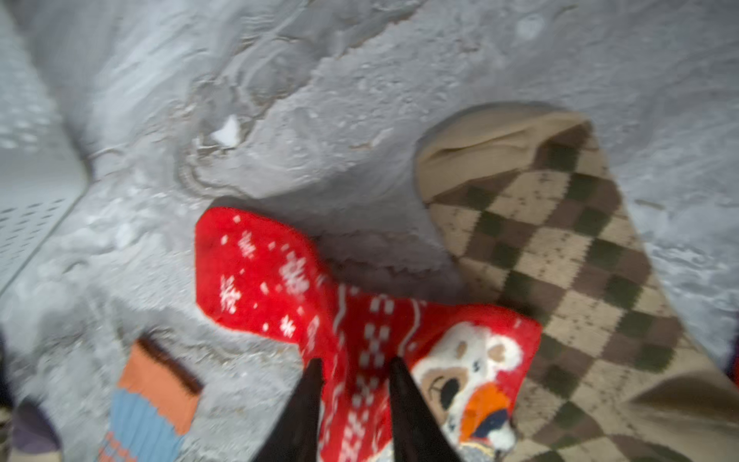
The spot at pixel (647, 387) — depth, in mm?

About 118 millimeters.

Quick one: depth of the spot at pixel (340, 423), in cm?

Its depth is about 10.0 centimeters.

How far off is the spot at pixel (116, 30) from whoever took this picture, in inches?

Estimated at 7.8 inches.

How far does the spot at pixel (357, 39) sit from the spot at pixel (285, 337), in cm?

About 16.7 centimeters apart.

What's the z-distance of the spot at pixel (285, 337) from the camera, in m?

It's roughly 0.155 meters from the lens.

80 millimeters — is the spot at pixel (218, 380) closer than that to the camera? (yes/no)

No.

